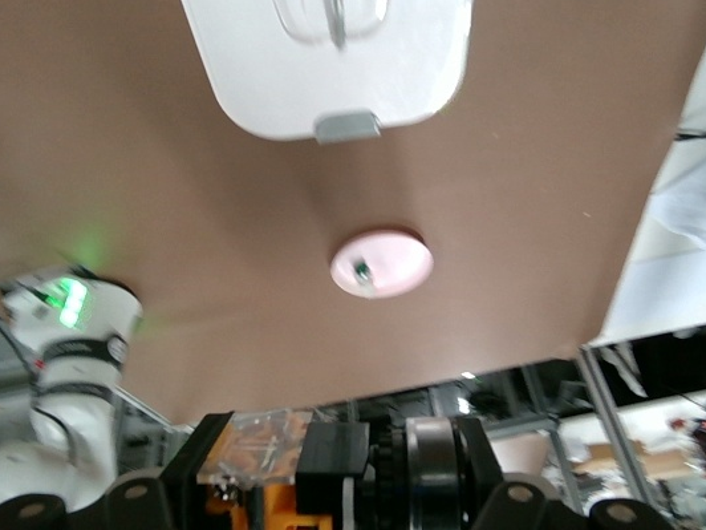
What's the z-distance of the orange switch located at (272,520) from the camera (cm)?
Roughly 12.0 centimeters.

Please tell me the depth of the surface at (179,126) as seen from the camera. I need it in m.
It's roughly 0.677 meters from the lens.

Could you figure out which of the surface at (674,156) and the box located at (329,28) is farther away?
The surface at (674,156) is the more distant one.

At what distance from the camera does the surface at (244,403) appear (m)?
The camera is 1.383 meters from the surface at (244,403).

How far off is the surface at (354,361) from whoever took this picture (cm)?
The depth is 126.4 centimeters.

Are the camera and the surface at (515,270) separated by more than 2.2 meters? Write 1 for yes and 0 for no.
0

